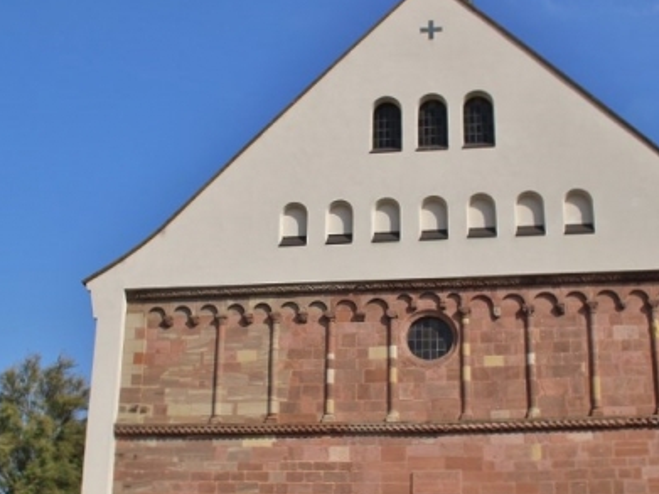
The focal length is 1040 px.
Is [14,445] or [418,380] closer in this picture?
[418,380]

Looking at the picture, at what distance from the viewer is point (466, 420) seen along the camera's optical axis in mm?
17814

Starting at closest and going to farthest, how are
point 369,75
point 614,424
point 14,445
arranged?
point 614,424 → point 369,75 → point 14,445

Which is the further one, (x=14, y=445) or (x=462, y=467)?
(x=14, y=445)

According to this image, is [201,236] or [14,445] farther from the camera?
[14,445]

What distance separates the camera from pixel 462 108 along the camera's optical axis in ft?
64.9

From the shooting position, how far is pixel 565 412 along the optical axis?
17.7m

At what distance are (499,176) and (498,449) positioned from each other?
5.01 metres

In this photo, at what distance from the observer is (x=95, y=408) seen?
749 inches

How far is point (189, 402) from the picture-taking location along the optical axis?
62.4ft

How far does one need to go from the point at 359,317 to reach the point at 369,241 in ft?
4.74

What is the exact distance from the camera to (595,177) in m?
18.8

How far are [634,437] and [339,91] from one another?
8.56m

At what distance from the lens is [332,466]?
59.1ft

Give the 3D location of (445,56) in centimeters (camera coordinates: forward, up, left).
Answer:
(2020, 366, -224)

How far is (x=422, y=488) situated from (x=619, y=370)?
396cm

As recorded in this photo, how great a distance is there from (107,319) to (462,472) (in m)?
7.30

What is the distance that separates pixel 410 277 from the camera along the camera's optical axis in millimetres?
18866

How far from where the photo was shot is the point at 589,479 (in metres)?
17.2

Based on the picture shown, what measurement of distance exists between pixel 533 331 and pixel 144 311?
731 cm

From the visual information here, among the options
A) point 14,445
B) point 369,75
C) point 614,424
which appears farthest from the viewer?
point 14,445

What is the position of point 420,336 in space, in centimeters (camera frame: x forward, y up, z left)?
(1876, -162, -165)

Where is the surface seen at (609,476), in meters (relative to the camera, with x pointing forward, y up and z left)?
(17.12, -3.82, -4.66)
